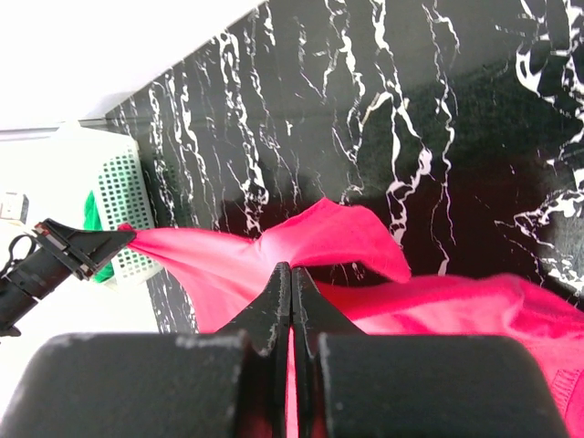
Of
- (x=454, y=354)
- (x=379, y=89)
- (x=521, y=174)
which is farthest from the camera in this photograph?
(x=379, y=89)

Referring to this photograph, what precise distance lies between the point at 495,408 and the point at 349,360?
13 mm

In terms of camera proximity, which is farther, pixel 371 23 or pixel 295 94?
pixel 295 94

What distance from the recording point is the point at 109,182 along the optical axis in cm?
66.0

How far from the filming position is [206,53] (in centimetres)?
46.6

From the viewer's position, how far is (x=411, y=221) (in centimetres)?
30.7

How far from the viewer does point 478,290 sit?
26.9 centimetres

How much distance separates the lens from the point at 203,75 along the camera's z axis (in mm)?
483

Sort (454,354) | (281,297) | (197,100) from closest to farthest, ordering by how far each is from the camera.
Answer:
(454,354), (281,297), (197,100)

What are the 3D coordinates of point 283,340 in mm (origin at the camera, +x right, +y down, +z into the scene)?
(-3, 25, 75)

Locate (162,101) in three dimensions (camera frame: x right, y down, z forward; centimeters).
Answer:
(-21.9, -19.9, 58.5)

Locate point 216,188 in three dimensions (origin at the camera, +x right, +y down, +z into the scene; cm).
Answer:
(-11.6, -5.1, 52.6)

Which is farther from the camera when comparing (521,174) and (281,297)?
(521,174)

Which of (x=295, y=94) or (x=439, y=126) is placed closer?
(x=439, y=126)

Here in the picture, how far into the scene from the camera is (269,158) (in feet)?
1.392

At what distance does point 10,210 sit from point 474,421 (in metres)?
0.613

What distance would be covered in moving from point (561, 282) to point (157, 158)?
0.621 meters

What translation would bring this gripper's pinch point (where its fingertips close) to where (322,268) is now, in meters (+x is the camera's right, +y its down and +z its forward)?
(0.032, 0.032, 0.250)

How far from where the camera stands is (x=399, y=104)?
290mm

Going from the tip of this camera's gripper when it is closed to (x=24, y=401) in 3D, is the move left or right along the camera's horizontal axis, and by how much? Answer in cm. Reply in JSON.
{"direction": "left", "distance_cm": 2.2}

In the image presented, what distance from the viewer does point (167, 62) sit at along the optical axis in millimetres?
518

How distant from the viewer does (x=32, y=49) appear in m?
0.385

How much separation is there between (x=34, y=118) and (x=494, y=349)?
2.863 ft

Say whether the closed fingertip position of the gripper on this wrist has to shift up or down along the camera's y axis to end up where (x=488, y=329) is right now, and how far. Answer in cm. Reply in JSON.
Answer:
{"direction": "down", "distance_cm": 6.3}

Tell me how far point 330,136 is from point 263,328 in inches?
11.52

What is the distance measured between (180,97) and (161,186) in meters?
0.192

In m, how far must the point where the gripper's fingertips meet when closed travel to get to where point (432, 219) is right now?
0.186
